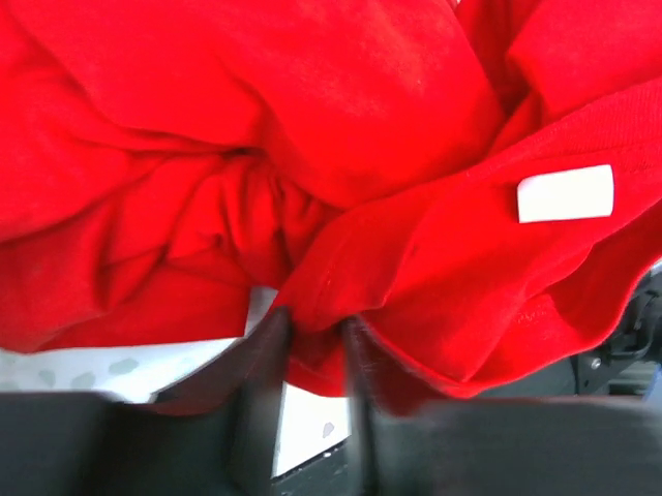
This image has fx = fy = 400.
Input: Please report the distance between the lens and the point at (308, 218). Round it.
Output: 15 centimeters
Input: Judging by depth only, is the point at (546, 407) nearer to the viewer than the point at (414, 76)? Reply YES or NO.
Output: YES
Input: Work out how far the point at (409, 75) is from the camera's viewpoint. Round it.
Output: 12 centimeters
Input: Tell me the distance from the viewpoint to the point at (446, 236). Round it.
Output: 12 centimeters
